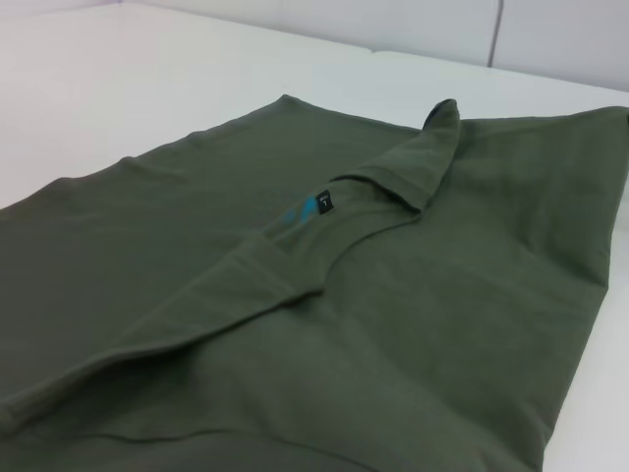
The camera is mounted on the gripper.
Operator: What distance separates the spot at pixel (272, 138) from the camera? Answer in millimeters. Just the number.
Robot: 610
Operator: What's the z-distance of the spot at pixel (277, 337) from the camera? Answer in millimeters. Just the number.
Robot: 325
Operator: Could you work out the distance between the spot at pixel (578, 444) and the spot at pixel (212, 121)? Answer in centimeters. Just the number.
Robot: 48.8
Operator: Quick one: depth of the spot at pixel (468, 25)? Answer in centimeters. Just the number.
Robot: 90.8
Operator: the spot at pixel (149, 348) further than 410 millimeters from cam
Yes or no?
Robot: no
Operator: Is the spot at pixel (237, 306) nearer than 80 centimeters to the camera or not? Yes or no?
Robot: yes
